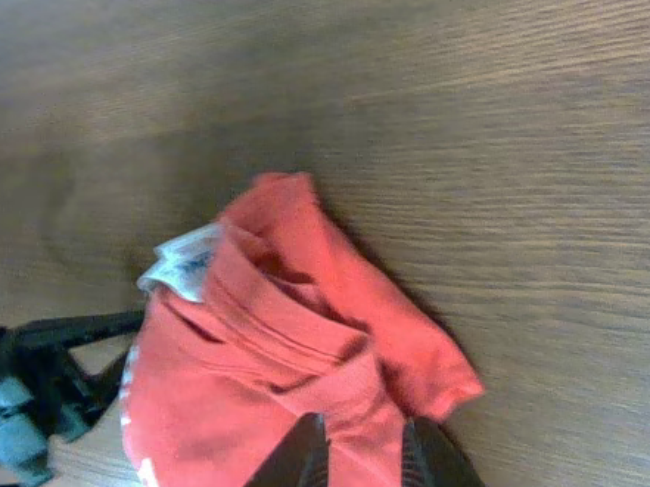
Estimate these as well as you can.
Please say if the fabric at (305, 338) is on the left or right of the tool.
left
Does the TCP fall short of the fabric after 4.7 centimetres along its heading?
Yep
